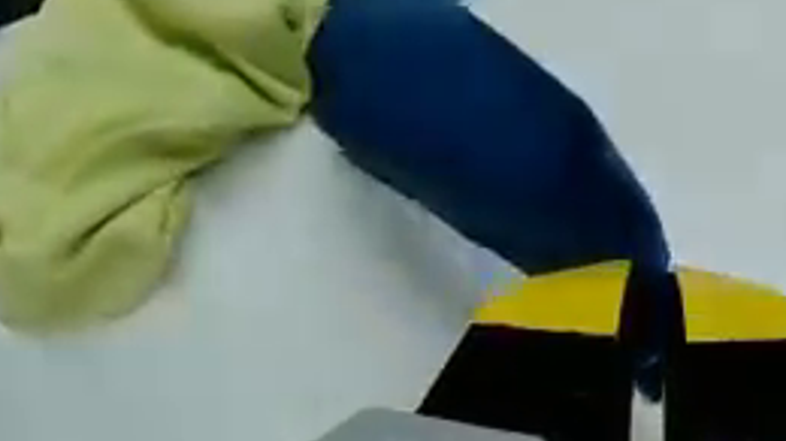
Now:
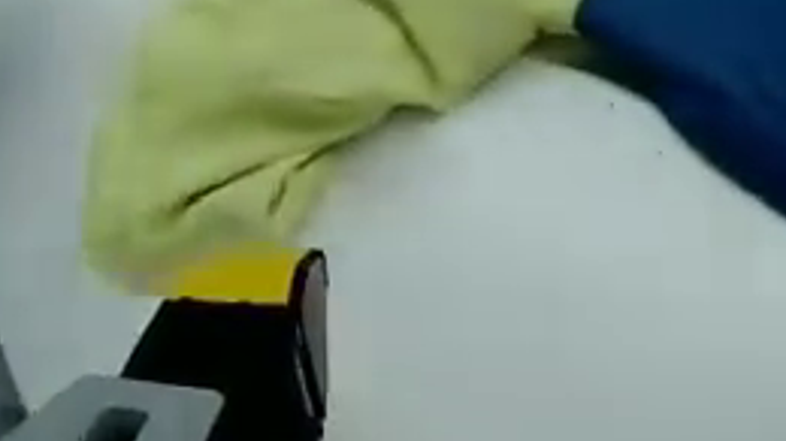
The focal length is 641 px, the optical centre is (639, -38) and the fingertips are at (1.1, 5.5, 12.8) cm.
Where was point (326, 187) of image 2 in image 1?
[195, 210]
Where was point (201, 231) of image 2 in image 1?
[103, 258]
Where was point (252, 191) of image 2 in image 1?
[143, 217]
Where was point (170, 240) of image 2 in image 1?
[76, 270]
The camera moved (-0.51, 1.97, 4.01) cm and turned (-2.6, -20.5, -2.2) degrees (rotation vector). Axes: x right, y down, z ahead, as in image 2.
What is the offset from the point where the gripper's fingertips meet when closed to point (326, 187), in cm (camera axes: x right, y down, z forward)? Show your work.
In image 1: (195, 210)
Lens distortion: too large to triangulate
Estimated depth ≈ 20.1 cm
Right of the camera ≈ -11.3 cm
Down from the camera ≈ 8.1 cm
Offset = (right, down, depth) − fingertips = (-11.3, 8.1, 20.1) − (1.1, 5.5, 12.8) = (-12.4, 2.6, 7.3) cm
Between the fingers? no
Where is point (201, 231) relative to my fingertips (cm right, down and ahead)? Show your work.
In image 1: (103, 258)
Lens distortion: too large to triangulate
Estimated depth ≈ 17.6 cm
Right of the camera ≈ -15.8 cm
Down from the camera ≈ 9.7 cm
Offset = (right, down, depth) − fingertips = (-15.8, 9.7, 17.6) − (1.1, 5.5, 12.8) = (-16.9, 4.2, 4.8) cm
Between the fingers? no
